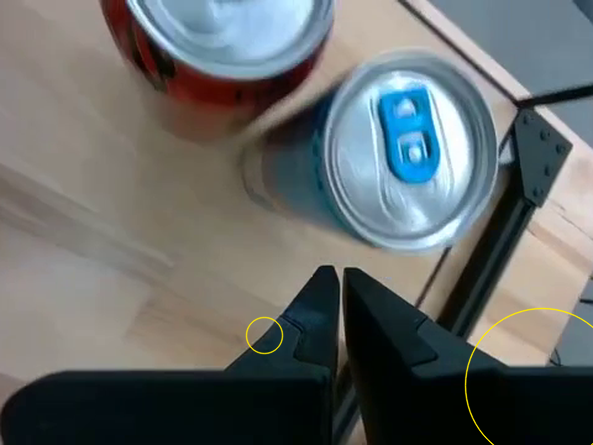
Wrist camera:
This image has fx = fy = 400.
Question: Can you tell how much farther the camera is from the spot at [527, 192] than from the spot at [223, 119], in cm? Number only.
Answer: 17

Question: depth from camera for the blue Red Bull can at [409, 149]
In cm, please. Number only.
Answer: 11

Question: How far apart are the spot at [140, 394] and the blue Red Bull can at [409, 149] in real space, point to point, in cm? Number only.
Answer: 9

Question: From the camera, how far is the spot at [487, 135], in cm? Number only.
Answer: 11

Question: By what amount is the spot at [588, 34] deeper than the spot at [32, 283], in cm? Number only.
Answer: 111

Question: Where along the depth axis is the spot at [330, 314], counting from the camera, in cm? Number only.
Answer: 8

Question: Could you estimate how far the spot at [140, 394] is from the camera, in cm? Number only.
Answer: 3

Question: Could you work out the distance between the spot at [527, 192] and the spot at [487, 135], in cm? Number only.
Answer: 23

